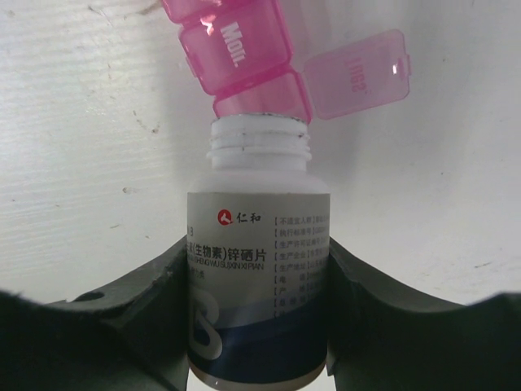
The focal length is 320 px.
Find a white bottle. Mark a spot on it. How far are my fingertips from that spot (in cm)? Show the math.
Where the fingertips would meet: pixel (258, 235), depth ≈ 14.9 cm
White bottle: pixel (259, 212), depth ≈ 9.1 cm
Ahead = object depth - fingertip depth = 9.1 - 14.9 = -5.8 cm
Right of the fingertips ≈ 0.1 cm
Down from the fingertips ≈ -1.4 cm
Straight-line distance = √(ahead² + right² + down²) = √((-5.8)² + 0.1² + (-1.4)²) = 6.0 cm
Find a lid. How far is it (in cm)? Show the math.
Position in the image: (359, 76)
Opposite edges: (309, 89), (409, 61)
Span in the image = √((409 - 309)² + (89 - 61)²) = 104 px
Real span ≈ 4.0 cm
Depth = focal length · real span / span in the image = 320 · 4.0 / 104 = 12.3 cm
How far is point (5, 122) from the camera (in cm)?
15.7
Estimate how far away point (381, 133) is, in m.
0.169
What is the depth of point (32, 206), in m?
0.186
